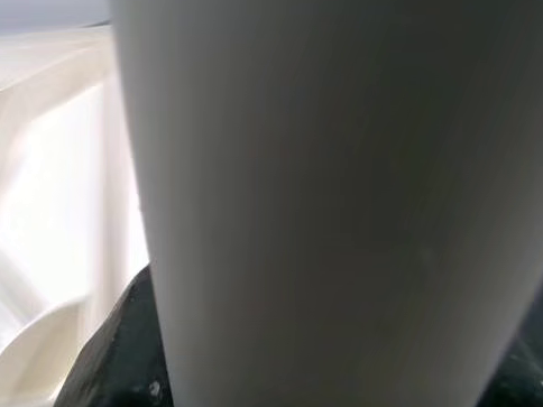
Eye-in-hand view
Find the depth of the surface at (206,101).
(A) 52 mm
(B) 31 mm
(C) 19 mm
(A)
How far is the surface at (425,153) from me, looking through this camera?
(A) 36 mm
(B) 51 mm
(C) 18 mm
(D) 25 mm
(B)
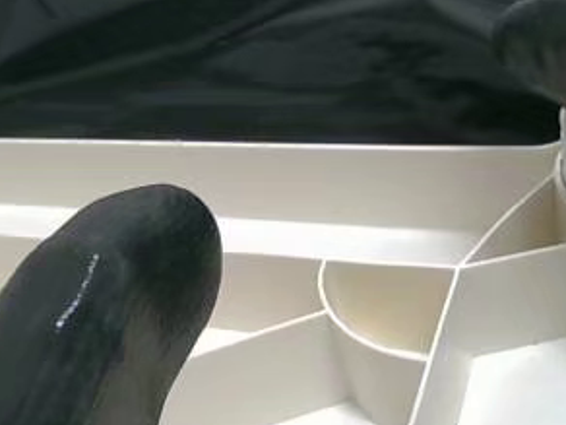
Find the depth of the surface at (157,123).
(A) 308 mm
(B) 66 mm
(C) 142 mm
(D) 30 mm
(A)
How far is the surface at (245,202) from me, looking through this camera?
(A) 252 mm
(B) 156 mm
(A)
